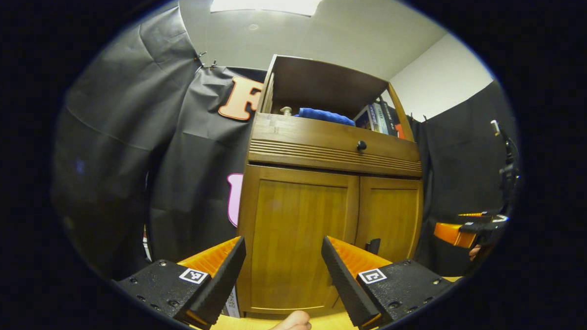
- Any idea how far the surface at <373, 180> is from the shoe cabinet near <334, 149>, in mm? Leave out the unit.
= 134
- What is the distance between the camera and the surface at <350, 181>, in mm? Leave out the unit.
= 347
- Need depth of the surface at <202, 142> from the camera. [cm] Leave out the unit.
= 56.6
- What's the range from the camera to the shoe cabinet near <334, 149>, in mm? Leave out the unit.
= 366
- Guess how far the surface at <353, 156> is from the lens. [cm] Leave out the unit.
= 36.8
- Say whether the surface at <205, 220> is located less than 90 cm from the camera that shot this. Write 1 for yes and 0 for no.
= 1
